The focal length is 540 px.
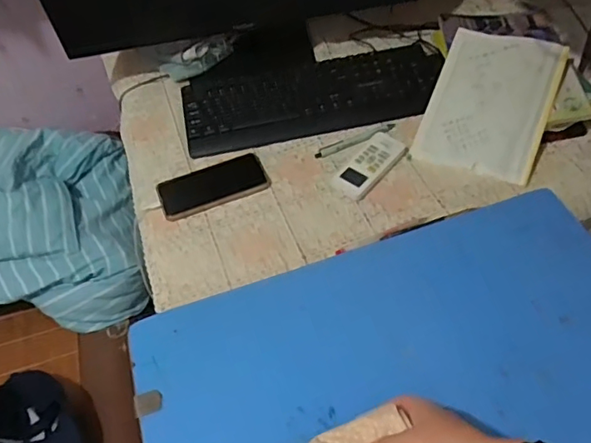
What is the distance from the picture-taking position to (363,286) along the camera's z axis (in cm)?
69.2

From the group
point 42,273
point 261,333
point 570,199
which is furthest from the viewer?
point 42,273

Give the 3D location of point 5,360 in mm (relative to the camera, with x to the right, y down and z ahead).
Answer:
(-567, 273, 1056)

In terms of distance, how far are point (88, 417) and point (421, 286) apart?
0.65 meters

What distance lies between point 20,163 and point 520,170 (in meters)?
0.97

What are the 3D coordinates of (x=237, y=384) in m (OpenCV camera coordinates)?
(-0.066, 0.186, 0.619)

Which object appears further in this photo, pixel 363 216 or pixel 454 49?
pixel 454 49

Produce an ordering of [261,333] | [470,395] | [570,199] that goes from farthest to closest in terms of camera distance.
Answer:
[570,199]
[261,333]
[470,395]

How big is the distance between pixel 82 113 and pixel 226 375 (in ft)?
3.21

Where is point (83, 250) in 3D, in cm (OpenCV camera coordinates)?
(-41.8, 5.7, 106.7)

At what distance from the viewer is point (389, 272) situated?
70.4 centimetres

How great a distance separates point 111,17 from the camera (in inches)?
36.90

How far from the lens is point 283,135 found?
0.90 m

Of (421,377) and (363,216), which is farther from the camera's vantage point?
(363,216)

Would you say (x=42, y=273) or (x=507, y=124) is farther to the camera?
(x=42, y=273)

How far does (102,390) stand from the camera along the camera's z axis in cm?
101.2

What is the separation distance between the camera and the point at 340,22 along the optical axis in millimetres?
1011

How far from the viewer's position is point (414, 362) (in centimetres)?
62.3

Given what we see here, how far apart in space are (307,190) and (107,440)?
1.889 feet

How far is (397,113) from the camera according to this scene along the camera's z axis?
0.90 meters

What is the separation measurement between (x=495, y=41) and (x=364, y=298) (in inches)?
19.86

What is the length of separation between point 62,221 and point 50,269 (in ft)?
0.32

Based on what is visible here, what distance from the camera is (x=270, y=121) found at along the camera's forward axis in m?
0.90
